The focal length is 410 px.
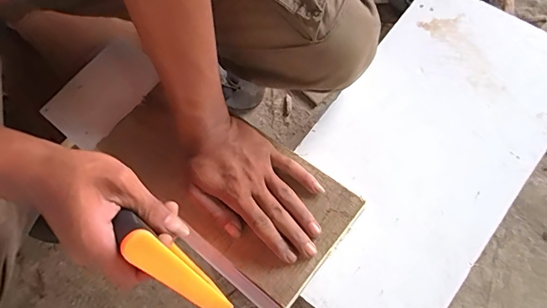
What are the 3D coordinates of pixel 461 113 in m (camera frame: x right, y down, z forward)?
(0.212, -0.046, 0.464)

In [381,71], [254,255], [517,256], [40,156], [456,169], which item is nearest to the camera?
[40,156]

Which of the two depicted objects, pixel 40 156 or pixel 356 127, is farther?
pixel 356 127

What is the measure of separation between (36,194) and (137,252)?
0.093 m

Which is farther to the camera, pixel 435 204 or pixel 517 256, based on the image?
pixel 517 256

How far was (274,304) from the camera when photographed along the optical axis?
0.390 m

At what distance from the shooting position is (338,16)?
0.390 metres

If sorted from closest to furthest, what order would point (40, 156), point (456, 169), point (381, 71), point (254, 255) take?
point (40, 156) → point (254, 255) → point (456, 169) → point (381, 71)

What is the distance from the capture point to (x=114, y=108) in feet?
1.773

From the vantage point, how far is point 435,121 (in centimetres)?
46.6

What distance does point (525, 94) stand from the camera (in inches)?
18.44

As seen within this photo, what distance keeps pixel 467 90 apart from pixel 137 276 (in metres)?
0.402

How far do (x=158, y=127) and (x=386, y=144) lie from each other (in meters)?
0.266

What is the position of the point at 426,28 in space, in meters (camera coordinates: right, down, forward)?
(0.189, -0.154, 0.512)

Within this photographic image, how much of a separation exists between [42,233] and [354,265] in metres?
0.555

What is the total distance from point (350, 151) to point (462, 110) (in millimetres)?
134

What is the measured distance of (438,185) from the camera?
0.445 m

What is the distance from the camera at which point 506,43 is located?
497 mm

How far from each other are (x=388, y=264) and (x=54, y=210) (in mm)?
311

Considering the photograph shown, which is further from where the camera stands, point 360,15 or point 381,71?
point 381,71

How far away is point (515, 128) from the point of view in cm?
45.6

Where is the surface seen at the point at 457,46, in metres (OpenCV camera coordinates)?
(0.221, -0.129, 0.497)

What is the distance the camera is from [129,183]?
312mm
